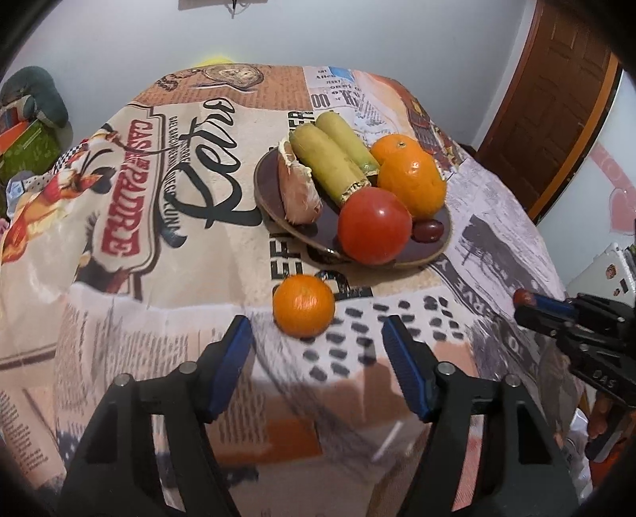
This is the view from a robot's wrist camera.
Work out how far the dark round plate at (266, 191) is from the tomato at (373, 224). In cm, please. 10 centimeters
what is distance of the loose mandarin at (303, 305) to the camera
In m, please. 0.13 meters
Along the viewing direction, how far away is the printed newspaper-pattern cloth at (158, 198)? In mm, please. 187 millimeters
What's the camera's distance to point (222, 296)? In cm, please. 15 centimeters
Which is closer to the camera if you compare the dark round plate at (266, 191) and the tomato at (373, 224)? The tomato
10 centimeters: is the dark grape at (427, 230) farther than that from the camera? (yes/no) Yes
